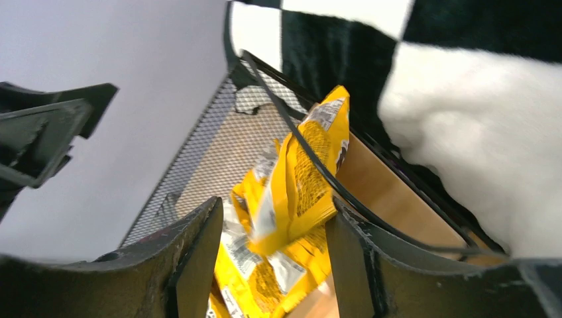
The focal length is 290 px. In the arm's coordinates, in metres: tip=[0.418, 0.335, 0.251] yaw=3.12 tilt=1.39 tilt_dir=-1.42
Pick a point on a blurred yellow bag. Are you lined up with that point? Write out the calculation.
Blurred yellow bag: pixel (311, 165)
Where the gripper would land if it went straight down: (327, 217)
Error right in the image ~ 0.016 m (measured parallel to the ground, though from here the point appears left of the landing spot)
Error up in the image ~ 0.019 m
Image right, in the arm's axes = (cos(yaw), sin(yaw)) = (cos(3.12), sin(3.12)) = (-1.000, 0.022)
Image up, in the arm's axes = (-sin(yaw), cos(yaw)) = (-0.022, -1.000)
Move = error right * image right + error up * image up = 0.016 * (-1.000, 0.022) + 0.019 * (-0.022, -1.000) = (-0.016, -0.019) m
Goal = tip + move = (0.418, 0.335) + (-0.016, -0.019) = (0.402, 0.316) m
Distance to move = sqrt((-0.016)**2 + (-0.019)**2) = 0.025 m
Lined up (within 0.02 m)? 0.025 >= 0.02, so no
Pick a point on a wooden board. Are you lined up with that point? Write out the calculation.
Wooden board: pixel (381, 192)
Where the gripper would land if it went straight down: (327, 217)
Error right in the image ~ 0.027 m
Error up in the image ~ 0.017 m
Image right, in the arm's axes = (cos(yaw), sin(yaw)) = (cos(3.12), sin(3.12)) = (-1.000, 0.022)
Image up, in the arm's axes = (-sin(yaw), cos(yaw)) = (-0.022, -1.000)
Move = error right * image right + error up * image up = 0.027 * (-1.000, 0.022) + 0.017 * (-0.022, -1.000) = (-0.027, -0.016) m
Goal = tip + move = (0.418, 0.335) + (-0.027, -0.016) = (0.391, 0.319) m
Distance to move = sqrt((-0.027)**2 + (-0.016)**2) = 0.031 m
Lined up (within 0.02 m)? 0.031 >= 0.02, so no
